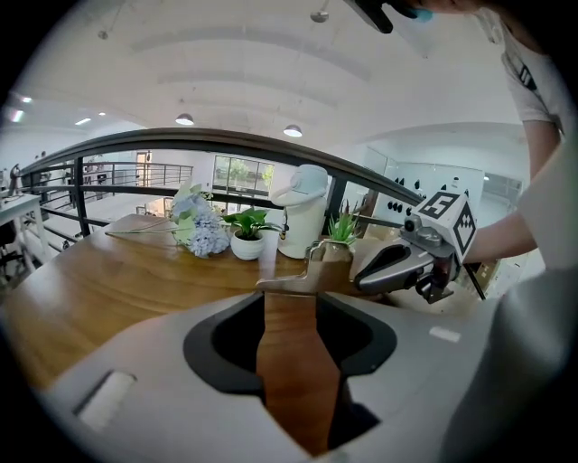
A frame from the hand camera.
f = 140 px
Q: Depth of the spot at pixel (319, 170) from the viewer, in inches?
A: 9.3 in
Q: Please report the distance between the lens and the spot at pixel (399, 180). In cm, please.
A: 324.9 cm
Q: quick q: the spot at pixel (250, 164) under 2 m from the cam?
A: nope
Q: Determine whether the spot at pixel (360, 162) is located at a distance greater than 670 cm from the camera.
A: nope
